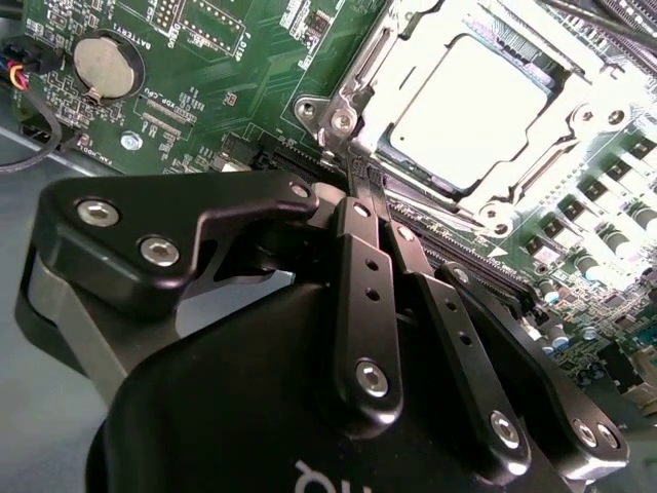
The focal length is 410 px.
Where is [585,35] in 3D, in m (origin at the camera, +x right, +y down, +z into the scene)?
(0.082, -0.067, 0.128)

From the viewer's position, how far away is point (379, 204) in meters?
0.14

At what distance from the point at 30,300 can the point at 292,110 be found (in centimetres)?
10.1

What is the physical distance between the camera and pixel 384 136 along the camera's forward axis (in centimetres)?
14.5

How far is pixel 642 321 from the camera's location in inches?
7.83

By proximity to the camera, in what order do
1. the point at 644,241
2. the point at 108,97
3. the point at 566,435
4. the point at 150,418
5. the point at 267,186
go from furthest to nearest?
the point at 644,241 > the point at 108,97 > the point at 267,186 > the point at 566,435 > the point at 150,418

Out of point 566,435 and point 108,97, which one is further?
point 108,97

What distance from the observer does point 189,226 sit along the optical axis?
8.4 centimetres

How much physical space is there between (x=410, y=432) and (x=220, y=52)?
12.8 centimetres

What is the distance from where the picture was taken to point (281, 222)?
112 millimetres

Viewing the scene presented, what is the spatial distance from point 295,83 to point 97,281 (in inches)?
3.90

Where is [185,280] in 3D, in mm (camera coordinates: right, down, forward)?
(-26, 7, 74)

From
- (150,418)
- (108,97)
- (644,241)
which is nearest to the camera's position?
(150,418)

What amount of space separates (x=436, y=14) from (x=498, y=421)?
4.43 inches

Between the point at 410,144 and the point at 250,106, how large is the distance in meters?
0.06

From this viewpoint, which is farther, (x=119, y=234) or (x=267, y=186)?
(x=267, y=186)

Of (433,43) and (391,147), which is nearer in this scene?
(433,43)

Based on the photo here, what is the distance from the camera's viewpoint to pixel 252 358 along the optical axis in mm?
70

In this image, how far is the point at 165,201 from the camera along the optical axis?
0.09 metres

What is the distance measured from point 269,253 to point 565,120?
11.2 cm

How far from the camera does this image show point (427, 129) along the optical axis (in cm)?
14.1

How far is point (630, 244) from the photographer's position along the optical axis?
0.16 metres

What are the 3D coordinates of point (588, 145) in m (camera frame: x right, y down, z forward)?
(0.097, -0.037, 0.149)
